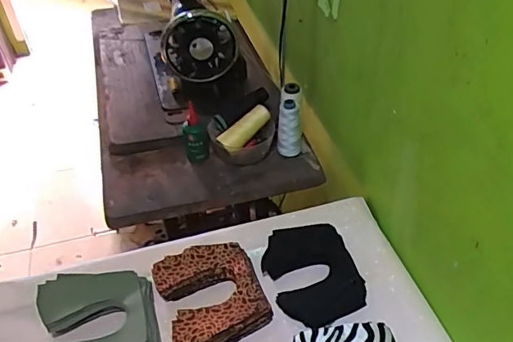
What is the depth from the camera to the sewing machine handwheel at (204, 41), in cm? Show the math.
Edge pixels: (160, 46), (238, 46)
Real span across the view ≈ 14.3 cm
Span in pixels = 238 - 160 = 78 px
Focal length ≈ 480 px
Depth = focal length * real span / span in pixels = 480 * 14.3 / 78 = 88.0 cm
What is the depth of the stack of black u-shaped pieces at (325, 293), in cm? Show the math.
Edge pixels: (286, 228), (332, 323)
Real span across the view ≈ 15.5 cm
Span in pixels = sqrt((332 - 286)^2 + (323 - 228)^2) = 106 px
Depth = focal length * real span / span in pixels = 480 * 15.5 / 106 = 70.2 cm
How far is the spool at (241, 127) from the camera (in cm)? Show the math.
Edge pixels: (223, 147), (269, 111)
Real span across the view ≈ 10.8 cm
Span in pixels = sqrt((269 - 223)^2 + (147 - 111)^2) = 58 px
Depth = focal length * real span / span in pixels = 480 * 10.8 / 58 = 89.4 cm
